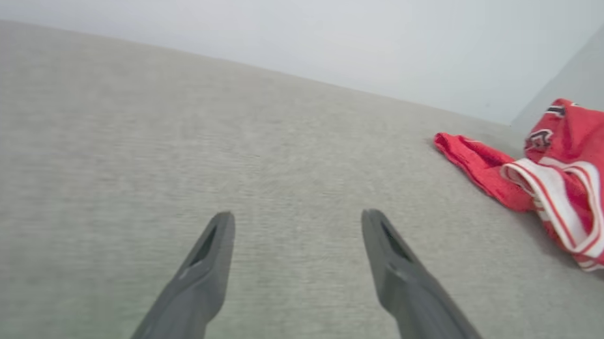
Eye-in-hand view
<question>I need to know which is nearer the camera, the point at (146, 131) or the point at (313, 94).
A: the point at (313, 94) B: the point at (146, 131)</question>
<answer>B</answer>
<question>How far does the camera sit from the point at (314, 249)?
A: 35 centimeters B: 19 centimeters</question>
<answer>B</answer>
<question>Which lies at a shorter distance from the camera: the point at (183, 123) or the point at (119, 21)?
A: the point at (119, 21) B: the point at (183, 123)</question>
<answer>B</answer>
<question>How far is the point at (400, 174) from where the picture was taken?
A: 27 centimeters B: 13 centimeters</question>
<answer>A</answer>
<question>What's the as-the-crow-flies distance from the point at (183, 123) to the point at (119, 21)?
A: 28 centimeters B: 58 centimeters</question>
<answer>A</answer>
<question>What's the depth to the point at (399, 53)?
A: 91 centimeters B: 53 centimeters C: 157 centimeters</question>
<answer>B</answer>
